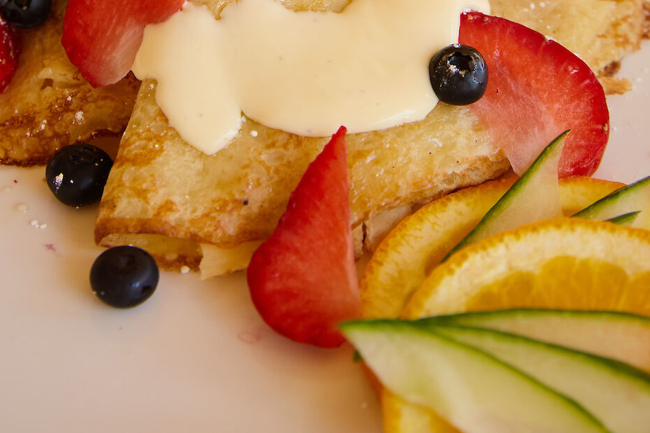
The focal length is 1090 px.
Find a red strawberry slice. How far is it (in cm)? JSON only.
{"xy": [309, 256], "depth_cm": 20.7}
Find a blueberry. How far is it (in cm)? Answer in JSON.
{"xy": [123, 276], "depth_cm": 21.4}
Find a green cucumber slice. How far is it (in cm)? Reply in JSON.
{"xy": [524, 198], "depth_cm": 21.6}
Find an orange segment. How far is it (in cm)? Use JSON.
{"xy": [460, 220], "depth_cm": 22.0}
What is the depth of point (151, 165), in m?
0.23
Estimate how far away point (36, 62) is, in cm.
25.7
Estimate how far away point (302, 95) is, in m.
0.23
